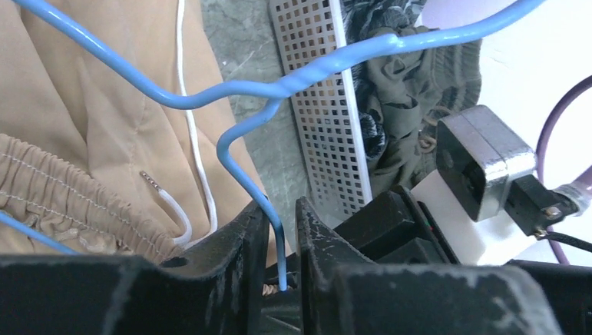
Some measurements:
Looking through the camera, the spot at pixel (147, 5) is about 22.5cm away.
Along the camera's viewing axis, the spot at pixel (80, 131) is 18.7cm out.
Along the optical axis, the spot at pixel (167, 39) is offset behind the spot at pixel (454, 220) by 7.4cm.
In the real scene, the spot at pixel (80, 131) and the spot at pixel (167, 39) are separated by 9.6cm, point to point.
